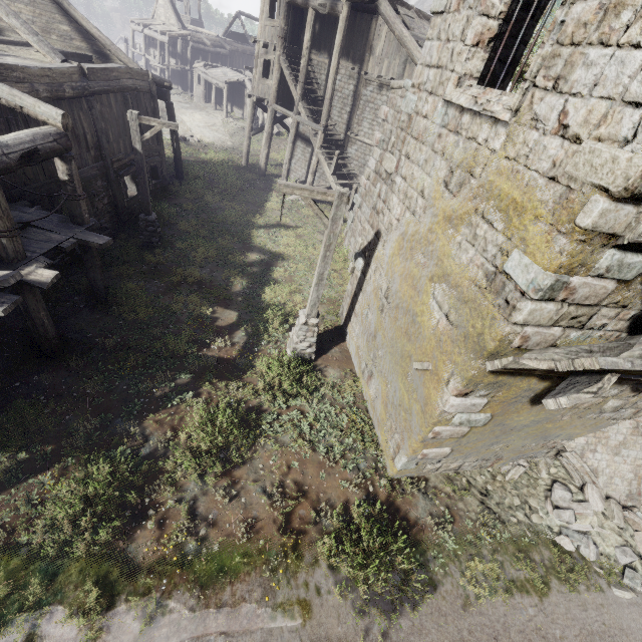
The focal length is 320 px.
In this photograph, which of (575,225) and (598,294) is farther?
(598,294)

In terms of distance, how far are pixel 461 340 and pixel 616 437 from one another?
5365 mm

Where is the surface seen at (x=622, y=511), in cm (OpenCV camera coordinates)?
(657, 414, 699)

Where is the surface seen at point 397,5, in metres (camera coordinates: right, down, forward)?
(3.94, -16.20, 16.48)

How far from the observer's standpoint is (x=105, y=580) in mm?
5250

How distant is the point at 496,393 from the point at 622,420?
4.23 meters

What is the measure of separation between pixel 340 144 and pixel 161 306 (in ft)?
49.5

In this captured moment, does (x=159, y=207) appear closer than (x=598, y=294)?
No

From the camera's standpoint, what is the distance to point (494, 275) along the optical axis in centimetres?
467

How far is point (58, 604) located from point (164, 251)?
1141 centimetres

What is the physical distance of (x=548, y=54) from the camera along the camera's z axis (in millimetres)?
4016

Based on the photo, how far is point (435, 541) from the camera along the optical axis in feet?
21.3

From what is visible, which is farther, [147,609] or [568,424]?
[568,424]

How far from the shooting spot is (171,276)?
40.2 ft

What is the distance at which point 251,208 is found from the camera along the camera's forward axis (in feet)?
60.9

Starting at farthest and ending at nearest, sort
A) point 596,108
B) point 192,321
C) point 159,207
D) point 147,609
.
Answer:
point 159,207, point 192,321, point 147,609, point 596,108

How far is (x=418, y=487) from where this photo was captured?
729 centimetres

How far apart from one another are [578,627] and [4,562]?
9.76 metres

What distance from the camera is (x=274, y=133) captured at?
3031 cm

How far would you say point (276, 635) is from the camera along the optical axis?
502 cm

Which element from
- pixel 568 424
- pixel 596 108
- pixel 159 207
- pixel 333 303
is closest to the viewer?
pixel 596 108

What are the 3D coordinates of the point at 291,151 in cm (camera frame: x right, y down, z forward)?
(-187, -1069, 2030)

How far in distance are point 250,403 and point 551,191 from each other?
7.68 metres
